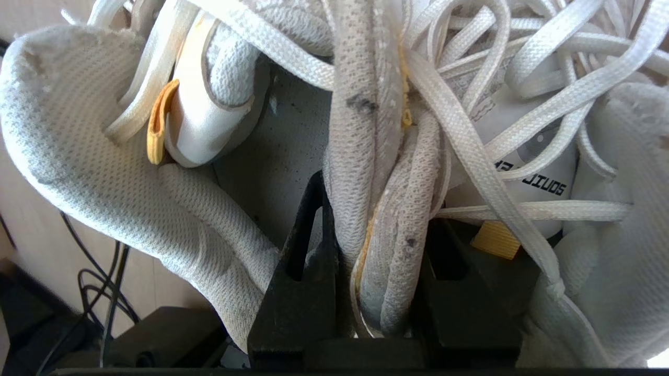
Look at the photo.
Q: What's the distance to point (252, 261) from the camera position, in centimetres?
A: 15.1
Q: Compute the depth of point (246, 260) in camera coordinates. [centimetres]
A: 15.2
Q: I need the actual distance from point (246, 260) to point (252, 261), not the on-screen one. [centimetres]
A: 0.3
